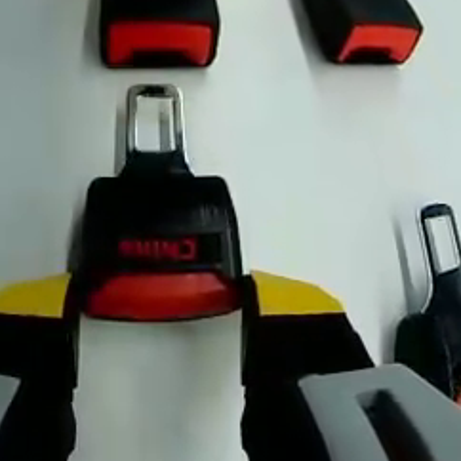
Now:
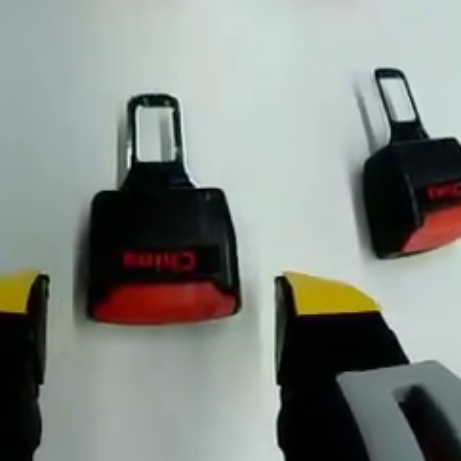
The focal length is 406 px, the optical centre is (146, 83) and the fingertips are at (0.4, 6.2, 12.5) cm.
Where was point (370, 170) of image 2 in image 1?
[405, 334]
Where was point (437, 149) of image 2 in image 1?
out of view
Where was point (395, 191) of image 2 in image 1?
[432, 360]
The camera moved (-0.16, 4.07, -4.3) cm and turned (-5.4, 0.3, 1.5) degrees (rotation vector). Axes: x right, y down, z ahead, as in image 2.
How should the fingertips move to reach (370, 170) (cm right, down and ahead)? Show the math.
In image 1: (405, 334)
Lens distortion: too large to triangulate
Depth ≈ 15.6 cm
Right of the camera ≈ 9.8 cm
Down from the camera ≈ 3.8 cm
From the fingertips = (right, down, depth) - fingertips = (9.8, 3.8, 15.6) - (0.4, 6.2, 12.5) = (9.4, -2.4, 3.1) cm
Between the fingers? no
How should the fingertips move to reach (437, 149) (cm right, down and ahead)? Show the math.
In image 1: out of view, so can't triangulate
Depth ≈ 14.7 cm
Right of the camera ≈ 13.1 cm
Down from the camera ≈ 3.0 cm
From the fingertips = (right, down, depth) - fingertips = (13.1, 3.0, 14.7) - (0.4, 6.2, 12.5) = (12.7, -3.2, 2.2) cm
Between the fingers? no
